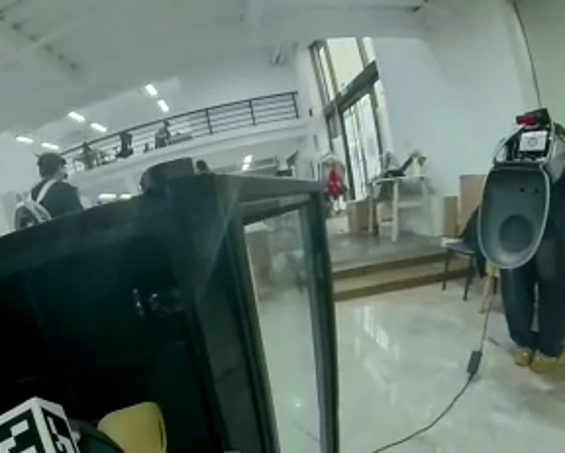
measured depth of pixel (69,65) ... 2.5 metres
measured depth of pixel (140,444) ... 0.4 metres
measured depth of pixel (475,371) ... 1.5 metres
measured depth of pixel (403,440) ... 1.1 metres
